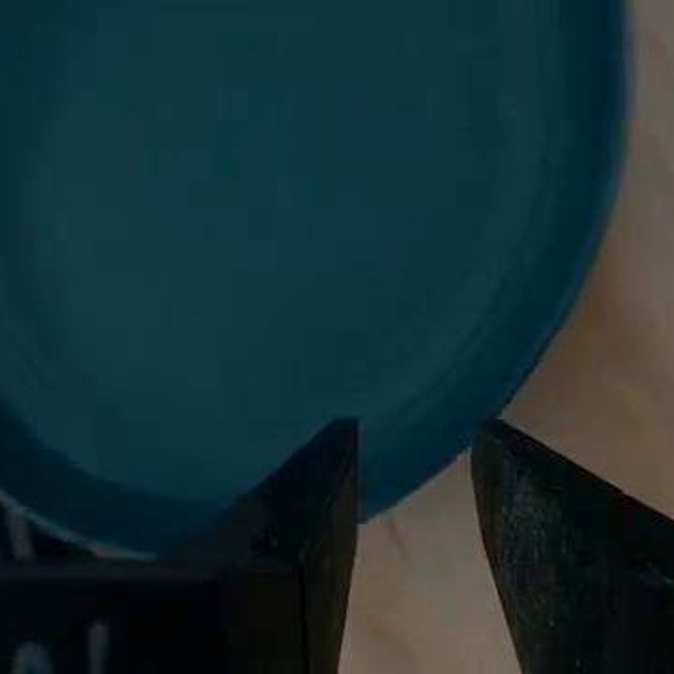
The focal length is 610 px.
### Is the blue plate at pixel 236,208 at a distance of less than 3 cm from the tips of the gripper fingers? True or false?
false

